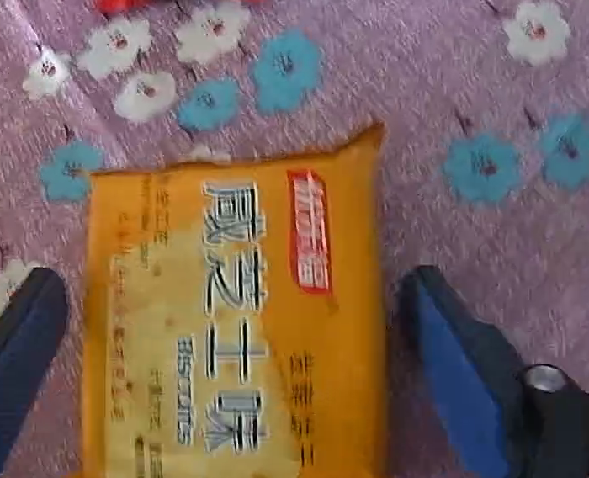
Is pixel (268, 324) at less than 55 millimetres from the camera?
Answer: no
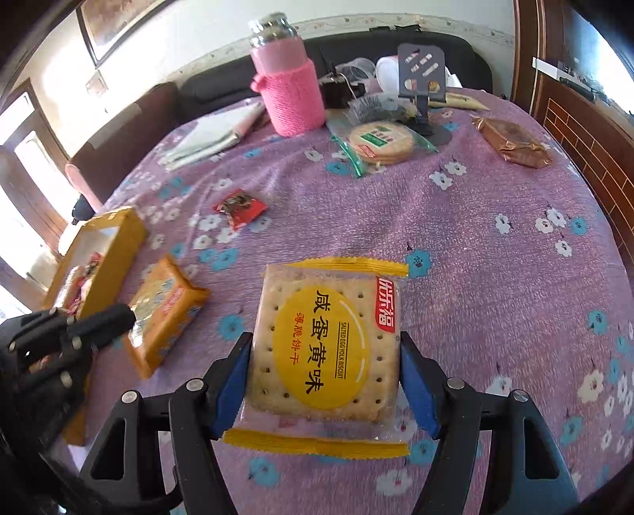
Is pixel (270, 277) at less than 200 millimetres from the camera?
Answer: yes
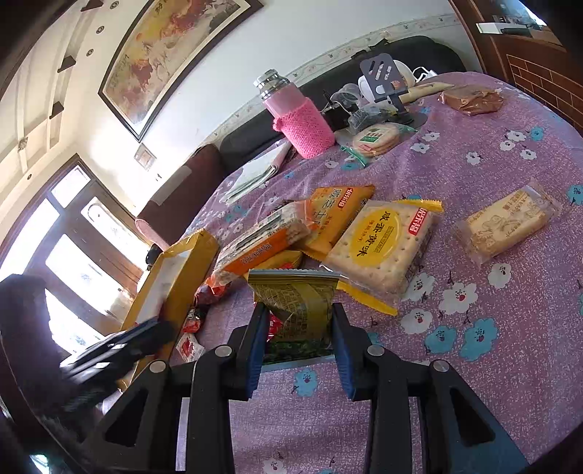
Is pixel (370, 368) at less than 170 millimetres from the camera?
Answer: yes
